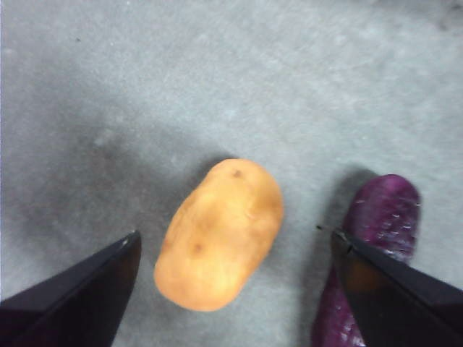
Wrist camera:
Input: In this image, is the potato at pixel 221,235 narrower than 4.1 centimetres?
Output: no
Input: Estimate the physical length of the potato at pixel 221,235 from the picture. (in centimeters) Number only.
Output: 9.3
